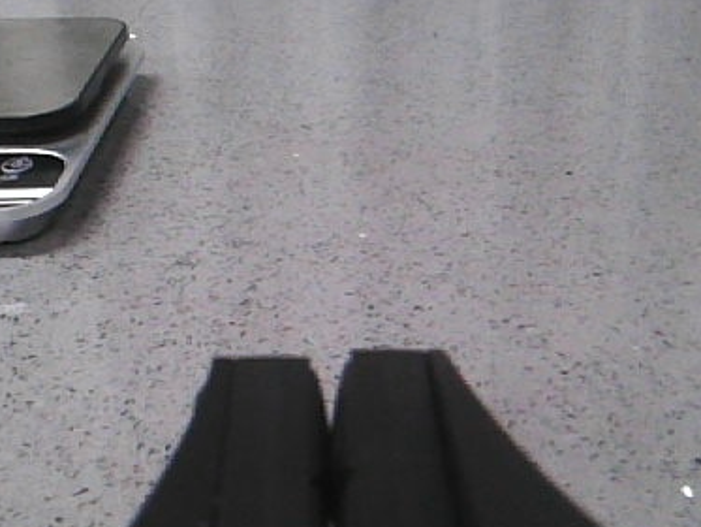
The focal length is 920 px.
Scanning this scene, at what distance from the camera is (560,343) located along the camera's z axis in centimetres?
29.3

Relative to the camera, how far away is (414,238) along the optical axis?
0.350 m

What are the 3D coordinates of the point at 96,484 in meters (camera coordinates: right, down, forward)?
(-0.065, 0.056, 0.242)

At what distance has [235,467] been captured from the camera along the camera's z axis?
0.087 m

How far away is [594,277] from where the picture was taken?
1.071 feet

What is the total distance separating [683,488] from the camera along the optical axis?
0.242 metres

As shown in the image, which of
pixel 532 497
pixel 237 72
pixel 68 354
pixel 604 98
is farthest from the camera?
pixel 237 72

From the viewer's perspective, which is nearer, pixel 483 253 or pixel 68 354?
pixel 68 354

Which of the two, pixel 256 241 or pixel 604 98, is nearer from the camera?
pixel 256 241

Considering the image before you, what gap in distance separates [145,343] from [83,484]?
6.0 cm

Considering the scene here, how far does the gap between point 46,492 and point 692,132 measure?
1.075 ft

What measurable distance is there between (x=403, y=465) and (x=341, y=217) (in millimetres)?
276

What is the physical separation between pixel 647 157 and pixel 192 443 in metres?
0.356

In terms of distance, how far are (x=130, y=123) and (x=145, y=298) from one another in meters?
0.159

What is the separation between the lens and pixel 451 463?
0.292 ft

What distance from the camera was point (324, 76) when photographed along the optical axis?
506 mm

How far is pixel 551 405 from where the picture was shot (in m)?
0.268

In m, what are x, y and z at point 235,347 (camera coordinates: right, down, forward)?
(-0.036, 0.026, 0.291)

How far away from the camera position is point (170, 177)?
395mm

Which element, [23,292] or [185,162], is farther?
[185,162]

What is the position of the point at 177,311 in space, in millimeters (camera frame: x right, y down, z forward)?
(-58, 16, 308)

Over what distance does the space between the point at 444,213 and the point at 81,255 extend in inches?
5.50

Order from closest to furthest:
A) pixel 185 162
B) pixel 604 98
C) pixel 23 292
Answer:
1. pixel 23 292
2. pixel 185 162
3. pixel 604 98
